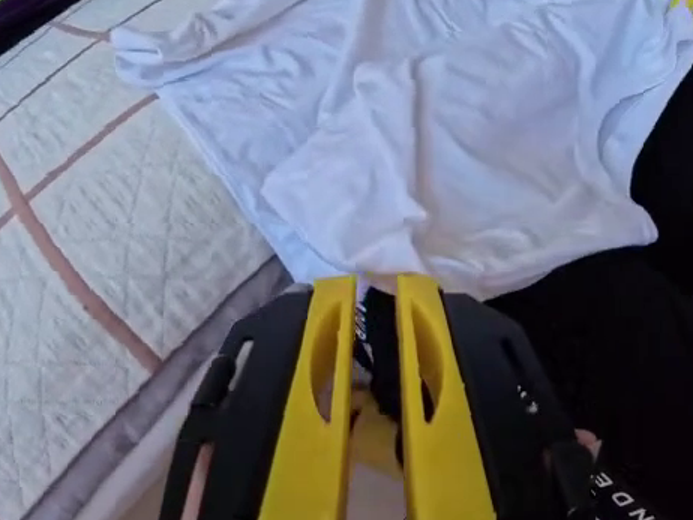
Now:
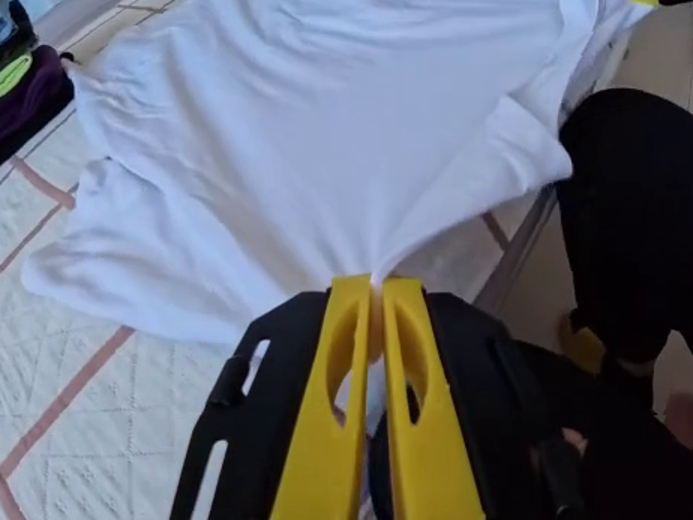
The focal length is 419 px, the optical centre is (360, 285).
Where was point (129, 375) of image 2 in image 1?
[150, 121]
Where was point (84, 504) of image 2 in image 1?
[95, 204]
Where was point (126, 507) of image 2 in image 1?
[130, 201]
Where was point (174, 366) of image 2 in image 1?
[187, 112]
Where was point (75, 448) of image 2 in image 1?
[96, 170]
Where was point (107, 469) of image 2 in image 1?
[120, 178]
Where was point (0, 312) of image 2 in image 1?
[40, 107]
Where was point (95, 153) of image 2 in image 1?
[131, 9]
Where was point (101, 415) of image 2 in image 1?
[122, 146]
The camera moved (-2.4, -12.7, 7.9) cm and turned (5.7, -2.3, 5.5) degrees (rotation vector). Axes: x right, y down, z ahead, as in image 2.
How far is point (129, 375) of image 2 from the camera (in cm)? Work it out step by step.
Match in image 1: (150, 121)
Lens distortion: too large to triangulate
Depth ≈ 20.8 cm
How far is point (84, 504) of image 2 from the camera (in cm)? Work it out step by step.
Match in image 1: (95, 204)
Lens distortion: too large to triangulate
Depth ≈ 17.3 cm
